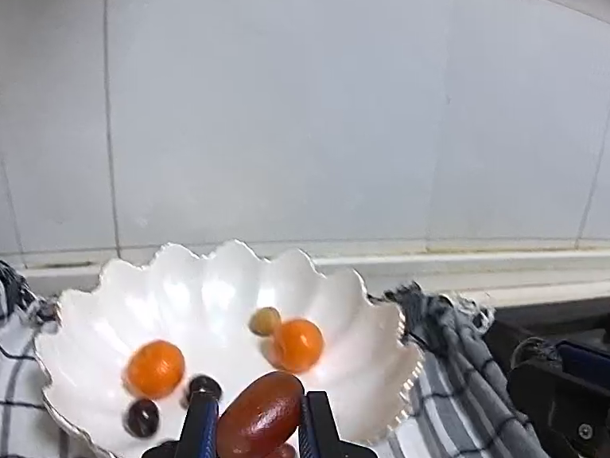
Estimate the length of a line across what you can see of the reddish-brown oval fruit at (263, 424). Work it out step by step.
Actual span ~ 1.6 cm
Edges: (236, 397), (282, 443)
Span in the image = sqrt((282 - 236)**2 + (443 - 397)**2) = 65 px
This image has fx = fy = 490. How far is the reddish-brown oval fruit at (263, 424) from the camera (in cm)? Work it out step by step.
Distance from the camera = focal length * actual span / span in the image = 490 * 1.6 / 65 = 12.1 cm
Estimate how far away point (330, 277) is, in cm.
45.0
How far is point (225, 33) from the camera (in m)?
0.40
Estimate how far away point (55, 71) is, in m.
0.39
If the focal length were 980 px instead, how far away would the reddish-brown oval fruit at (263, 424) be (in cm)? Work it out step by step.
Distance from the camera = focal length * actual span / span in the image = 980 * 1.6 / 65 = 24.1 cm
